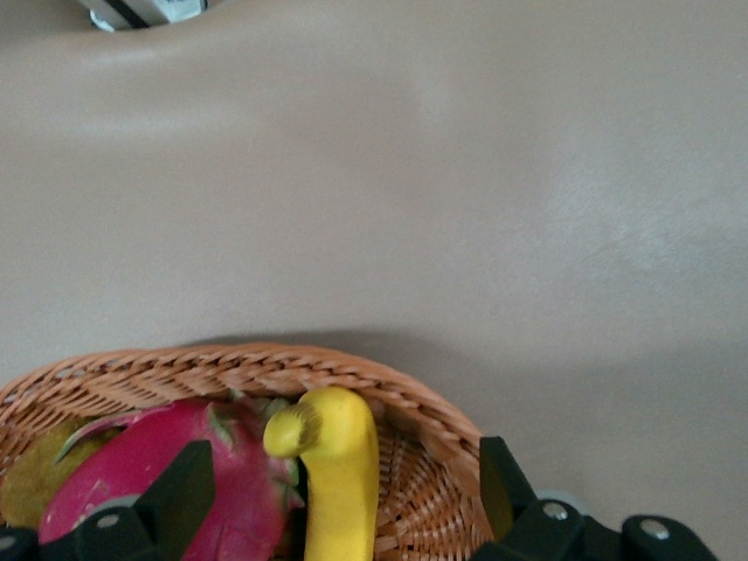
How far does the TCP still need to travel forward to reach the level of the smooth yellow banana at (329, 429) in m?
0.023 m.
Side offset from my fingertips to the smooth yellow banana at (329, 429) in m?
0.009 m left.
